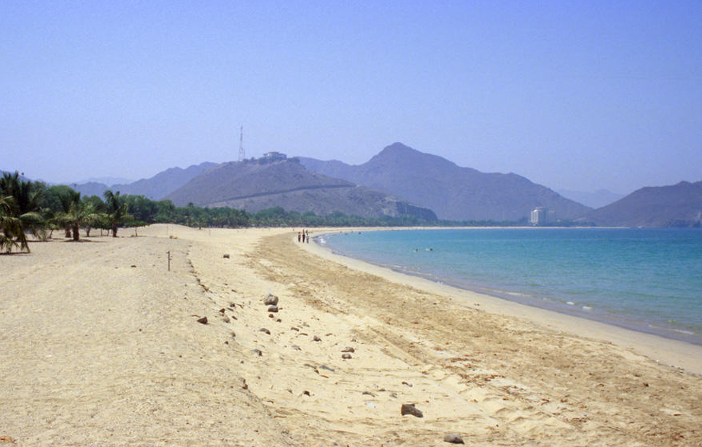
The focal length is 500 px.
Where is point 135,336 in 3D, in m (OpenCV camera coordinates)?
(-3.28, 1.72, 7.57)

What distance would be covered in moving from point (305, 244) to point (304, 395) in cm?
5285

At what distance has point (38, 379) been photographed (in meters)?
5.47

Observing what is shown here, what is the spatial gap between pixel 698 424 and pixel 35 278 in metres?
14.7

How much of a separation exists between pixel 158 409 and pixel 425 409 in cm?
344

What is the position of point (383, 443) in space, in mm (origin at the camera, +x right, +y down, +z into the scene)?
(335, 2304, 5327)

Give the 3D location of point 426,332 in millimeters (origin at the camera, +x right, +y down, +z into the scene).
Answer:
(1768, 2569, 11998)

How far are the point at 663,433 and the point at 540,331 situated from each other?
6365 millimetres

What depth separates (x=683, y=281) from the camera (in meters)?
28.9

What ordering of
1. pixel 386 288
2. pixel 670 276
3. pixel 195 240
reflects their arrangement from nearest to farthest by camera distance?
pixel 386 288, pixel 670 276, pixel 195 240

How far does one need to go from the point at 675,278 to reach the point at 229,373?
3191 centimetres

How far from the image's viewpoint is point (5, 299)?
32.7 feet

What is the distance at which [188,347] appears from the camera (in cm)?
721

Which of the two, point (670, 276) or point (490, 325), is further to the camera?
point (670, 276)

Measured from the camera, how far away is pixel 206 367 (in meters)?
6.39

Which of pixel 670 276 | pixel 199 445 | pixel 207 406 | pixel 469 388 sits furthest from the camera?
pixel 670 276

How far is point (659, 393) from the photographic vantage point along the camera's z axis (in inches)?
327

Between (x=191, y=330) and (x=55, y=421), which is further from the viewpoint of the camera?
(x=191, y=330)

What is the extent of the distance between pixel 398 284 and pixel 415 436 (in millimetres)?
16237

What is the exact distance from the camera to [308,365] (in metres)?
7.81

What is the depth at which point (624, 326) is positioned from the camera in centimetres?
1520

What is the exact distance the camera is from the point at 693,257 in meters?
52.6
